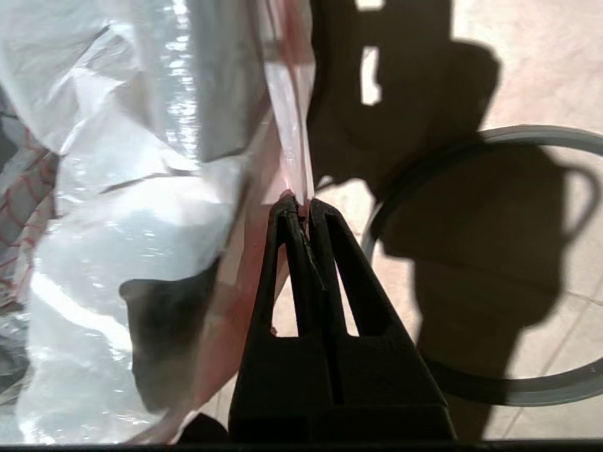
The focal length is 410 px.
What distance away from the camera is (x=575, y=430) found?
401 mm

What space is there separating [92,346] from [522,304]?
14.28 inches

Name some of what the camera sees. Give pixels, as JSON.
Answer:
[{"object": "thin grey hoop", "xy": [595, 383]}]

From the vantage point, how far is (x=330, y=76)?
0.33m

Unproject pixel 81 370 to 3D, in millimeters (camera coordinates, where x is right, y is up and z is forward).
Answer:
(-57, -37, 101)

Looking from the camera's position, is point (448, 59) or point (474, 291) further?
point (474, 291)

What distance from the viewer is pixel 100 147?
110 mm

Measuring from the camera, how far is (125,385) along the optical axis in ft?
0.33

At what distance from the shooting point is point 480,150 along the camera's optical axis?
32.5 cm

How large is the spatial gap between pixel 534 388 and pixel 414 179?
0.767 ft

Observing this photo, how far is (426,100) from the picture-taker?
32.1 cm

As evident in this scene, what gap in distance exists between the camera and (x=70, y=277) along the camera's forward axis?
99mm

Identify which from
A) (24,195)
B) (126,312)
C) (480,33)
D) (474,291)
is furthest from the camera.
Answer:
(474,291)

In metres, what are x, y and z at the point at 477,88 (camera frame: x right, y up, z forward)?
(0.130, 0.103, 0.310)

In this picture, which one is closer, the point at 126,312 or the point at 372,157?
the point at 126,312

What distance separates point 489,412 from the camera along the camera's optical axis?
41.3 cm

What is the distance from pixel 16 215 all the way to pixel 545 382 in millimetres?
445

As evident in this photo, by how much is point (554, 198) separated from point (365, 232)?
148mm
